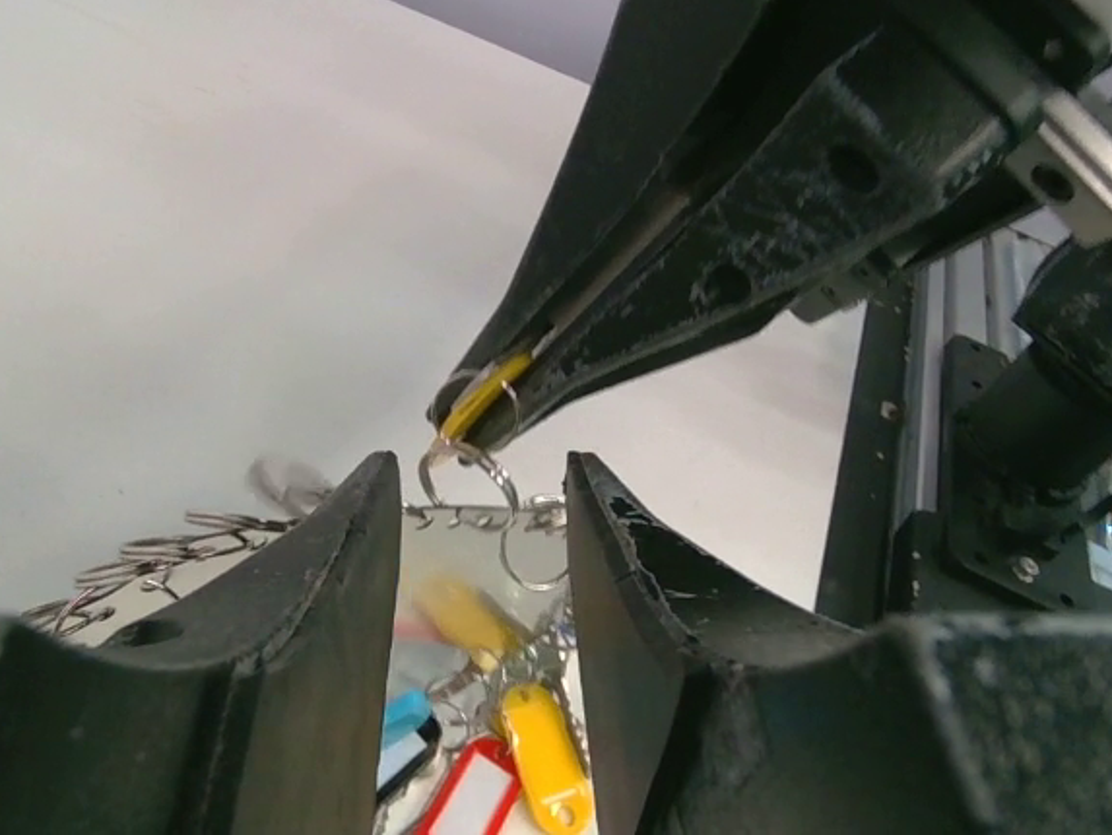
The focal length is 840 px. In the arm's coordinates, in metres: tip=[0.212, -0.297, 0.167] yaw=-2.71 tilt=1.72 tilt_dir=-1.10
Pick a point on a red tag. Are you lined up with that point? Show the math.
Red tag: pixel (478, 791)
Going straight down, the gripper lands at: (369, 813)
Gap right in the picture ≈ 0.032 m
Gap up in the picture ≈ 0.007 m
Picture right, in the arm's axes = (cos(yaw), sin(yaw)) = (cos(-2.71), sin(-2.71)) = (-0.908, -0.418)
Picture up, in the arm's axes = (-sin(yaw), cos(yaw)) = (0.418, -0.908)
Move = gap right × picture right + gap up × picture up = 0.032 × (-0.908, -0.418) + 0.007 × (0.418, -0.908) = (-0.026, -0.020) m
New position = tip + move = (0.212, -0.297) + (-0.026, -0.020) = (0.186, -0.317) m
Distance to move = √((-0.026)² + (-0.020)²) = 0.033 m
Lined up (within 0.02 m)? 0.033 ≥ 0.02, so no
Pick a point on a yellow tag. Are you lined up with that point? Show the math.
Yellow tag: pixel (557, 795)
Going straight down, the gripper lands at: (369, 813)
Gap right in the picture ≈ 0.055 m
Gap up in the picture ≈ 0.004 m
Picture right, in the arm's axes = (cos(yaw), sin(yaw)) = (cos(-2.71), sin(-2.71)) = (-0.908, -0.418)
Picture up, in the arm's axes = (-sin(yaw), cos(yaw)) = (0.418, -0.908)
Move = gap right × picture right + gap up × picture up = 0.055 × (-0.908, -0.418) + 0.004 × (0.418, -0.908) = (-0.048, -0.027) m
New position = tip + move = (0.212, -0.297) + (-0.048, -0.027) = (0.164, -0.324) m
Distance to move = √((-0.048)² + (-0.027)²) = 0.055 m
Lined up (within 0.02 m)? 0.055 ≥ 0.02, so no
